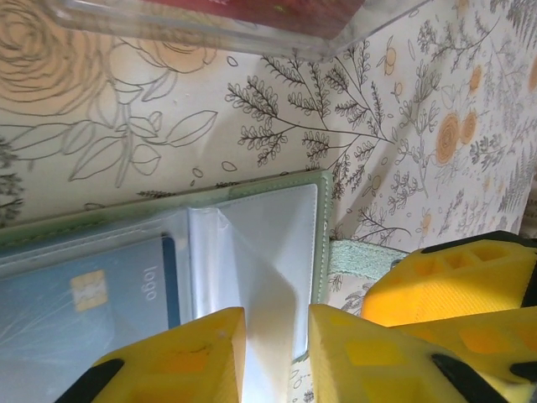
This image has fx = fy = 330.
Query: If I pad the canvas so the blue credit card @ <73, 311> ends up centred, which side needs the extra padding, left or right?
Result: Left.
Query: Coming at the blue credit card @ <73, 311> from the side opposite the gripper: is that from the right or left in the image?
Result: Left.
